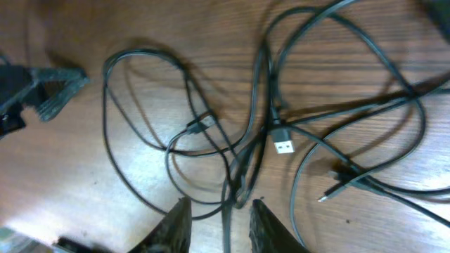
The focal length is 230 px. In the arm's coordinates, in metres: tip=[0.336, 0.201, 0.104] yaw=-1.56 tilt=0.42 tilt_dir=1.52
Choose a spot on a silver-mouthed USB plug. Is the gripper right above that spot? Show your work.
Silver-mouthed USB plug: pixel (283, 146)
Where the gripper would land: (278, 120)
Error right in the picture ≈ 0.006 m
Error up in the picture ≈ -0.022 m
Picture right, in the arm's axes = (cos(yaw), sin(yaw)) = (cos(-1.56), sin(-1.56)) = (0.011, -1.000)
Picture up, in the arm's axes = (-sin(yaw), cos(yaw)) = (1.000, 0.011)
Move = error right * picture right + error up * picture up = 0.006 * (0.011, -1.000) + (-0.022) * (1.000, 0.011) = (-0.022, -0.006) m
Target = tip + move = (0.336, 0.201) + (-0.022, -0.006) = (0.314, 0.195) m
Distance to move = sqrt((-0.022)^2 + (-0.006)^2) = 0.023 m
Lined up (within 0.02 m)? 0.023 >= 0.02, so no
